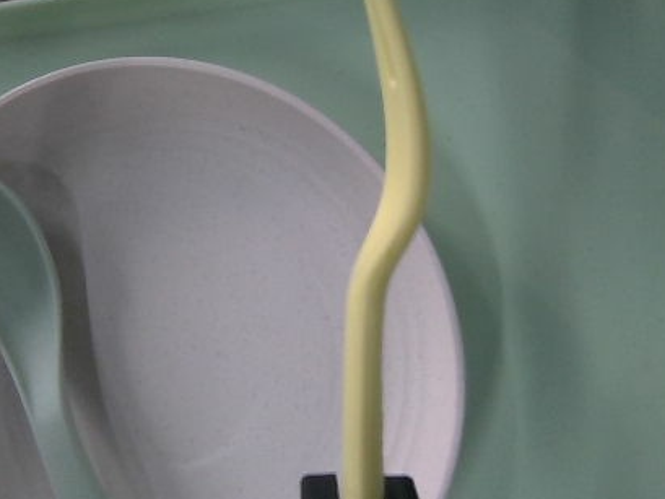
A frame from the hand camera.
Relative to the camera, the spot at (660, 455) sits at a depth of 0.234 meters.
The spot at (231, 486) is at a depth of 0.252 meters.
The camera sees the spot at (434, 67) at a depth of 0.234 meters.
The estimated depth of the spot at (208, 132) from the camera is 0.234 meters.
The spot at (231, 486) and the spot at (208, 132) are 0.118 meters apart.
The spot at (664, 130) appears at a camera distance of 0.226 meters.
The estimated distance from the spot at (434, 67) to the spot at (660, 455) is 0.137 meters.
